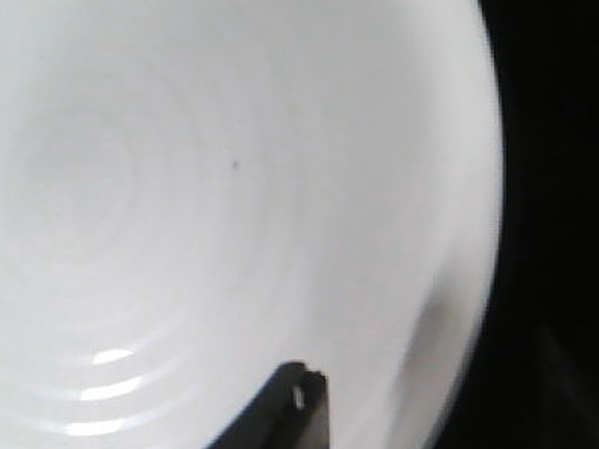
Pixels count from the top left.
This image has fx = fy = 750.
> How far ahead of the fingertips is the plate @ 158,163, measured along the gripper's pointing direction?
Approximately 49 millimeters
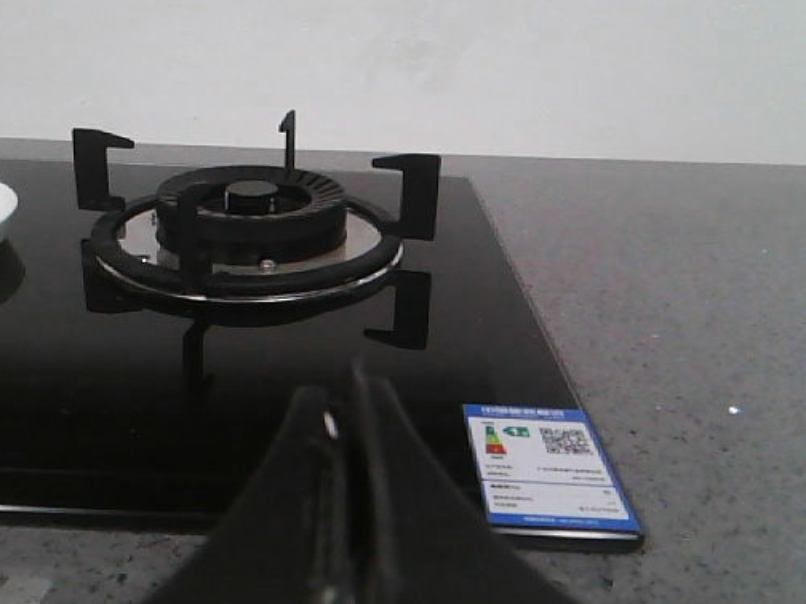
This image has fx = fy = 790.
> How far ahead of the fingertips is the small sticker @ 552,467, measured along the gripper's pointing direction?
Approximately 124 millimeters
